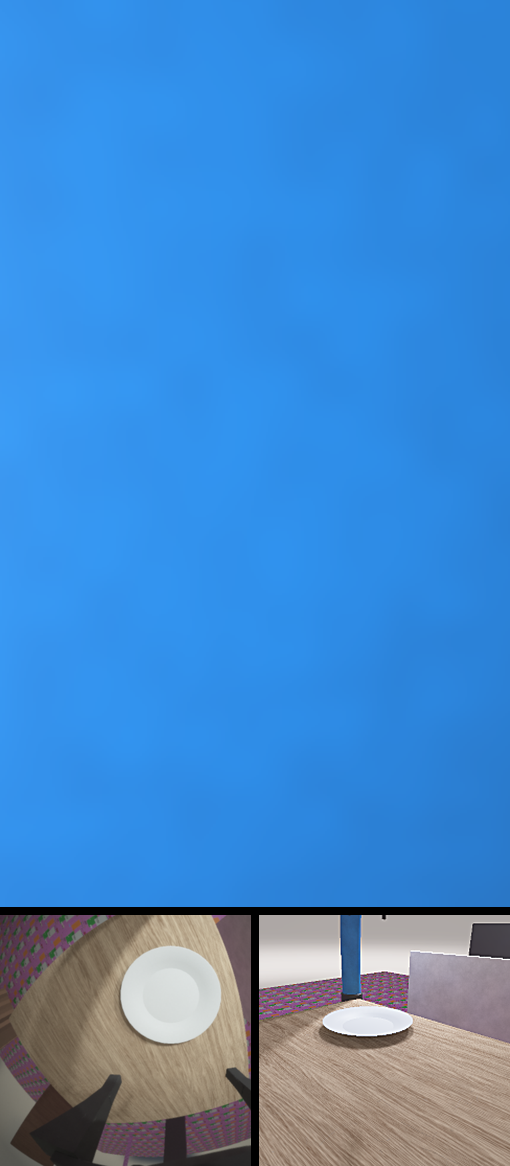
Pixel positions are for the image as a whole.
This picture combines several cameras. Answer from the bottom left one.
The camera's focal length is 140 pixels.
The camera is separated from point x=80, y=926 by 99.1 centimetres.
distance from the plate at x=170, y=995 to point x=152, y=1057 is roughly 21.0 centimetres
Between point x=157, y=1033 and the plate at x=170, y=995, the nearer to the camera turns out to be the plate at x=170, y=995.
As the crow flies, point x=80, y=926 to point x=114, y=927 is 111.3 centimetres.
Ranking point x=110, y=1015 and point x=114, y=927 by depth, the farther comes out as point x=110, y=1015.
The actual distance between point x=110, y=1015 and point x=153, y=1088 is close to 31.9 centimetres.
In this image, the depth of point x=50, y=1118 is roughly 197.5 centimetres.
